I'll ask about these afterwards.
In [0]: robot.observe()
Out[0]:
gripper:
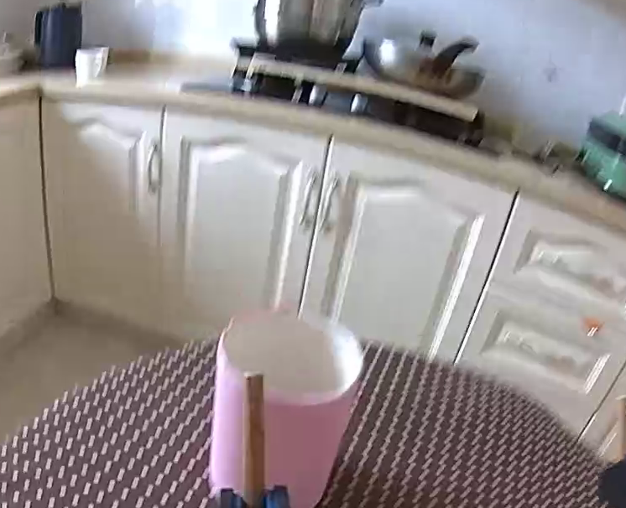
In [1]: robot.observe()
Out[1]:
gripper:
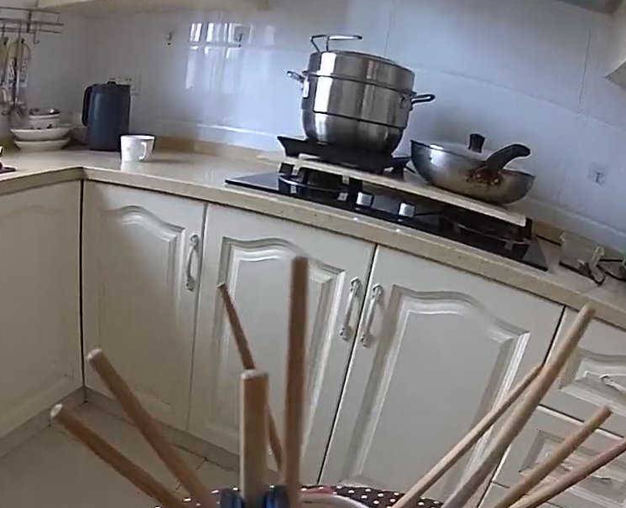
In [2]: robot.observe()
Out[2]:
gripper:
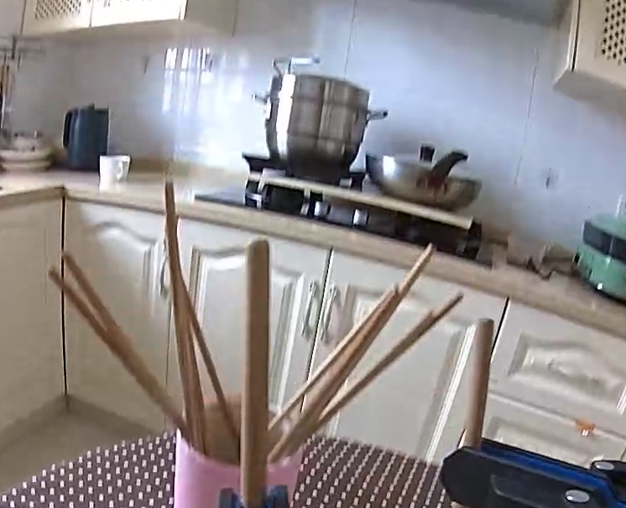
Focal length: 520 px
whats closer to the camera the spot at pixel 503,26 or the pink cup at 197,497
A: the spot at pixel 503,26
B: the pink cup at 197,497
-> B
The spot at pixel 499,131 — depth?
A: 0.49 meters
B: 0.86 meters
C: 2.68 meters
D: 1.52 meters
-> D
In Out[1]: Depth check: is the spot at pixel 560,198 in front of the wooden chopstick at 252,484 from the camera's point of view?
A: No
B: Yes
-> A
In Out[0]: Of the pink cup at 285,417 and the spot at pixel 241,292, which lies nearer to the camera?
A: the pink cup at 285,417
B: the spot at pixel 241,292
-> A
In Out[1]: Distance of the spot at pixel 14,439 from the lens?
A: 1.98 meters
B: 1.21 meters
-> B
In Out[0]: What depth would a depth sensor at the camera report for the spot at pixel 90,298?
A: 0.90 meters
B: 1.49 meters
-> B
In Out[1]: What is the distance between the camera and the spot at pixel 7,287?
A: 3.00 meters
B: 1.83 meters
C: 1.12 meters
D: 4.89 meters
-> C
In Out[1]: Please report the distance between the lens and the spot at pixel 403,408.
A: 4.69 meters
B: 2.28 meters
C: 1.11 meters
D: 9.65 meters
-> C
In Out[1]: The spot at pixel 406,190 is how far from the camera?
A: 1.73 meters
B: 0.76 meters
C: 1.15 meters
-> C
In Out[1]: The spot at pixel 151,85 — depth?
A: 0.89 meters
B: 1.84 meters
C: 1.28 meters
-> B
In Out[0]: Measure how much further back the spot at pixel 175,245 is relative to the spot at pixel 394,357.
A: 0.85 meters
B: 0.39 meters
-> A
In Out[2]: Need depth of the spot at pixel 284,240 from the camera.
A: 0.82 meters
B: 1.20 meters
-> B
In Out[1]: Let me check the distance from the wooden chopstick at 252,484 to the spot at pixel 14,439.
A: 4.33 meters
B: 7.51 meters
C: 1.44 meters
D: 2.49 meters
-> C
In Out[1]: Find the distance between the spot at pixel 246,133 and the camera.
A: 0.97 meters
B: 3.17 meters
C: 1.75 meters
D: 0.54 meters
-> C
